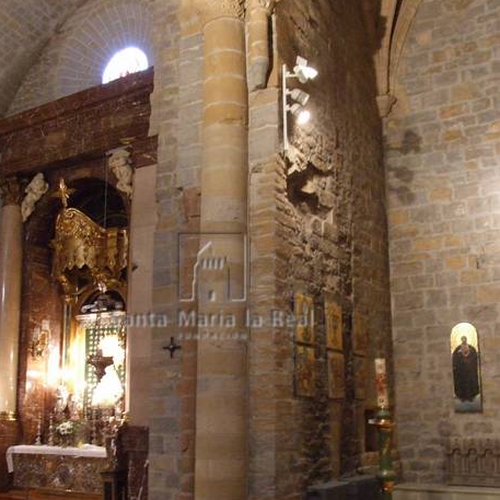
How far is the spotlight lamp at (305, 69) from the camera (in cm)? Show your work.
Endpoints: (295, 61), (317, 77)
Physical span ≈ 25.4 cm
Span in the image = sqrt((317 - 295)^2 + (77 - 61)^2) = 27 px
Focal length ≈ 690 px
Depth = focal length * physical span / span in the image = 690 * 25.4 / 27 = 649.1 cm
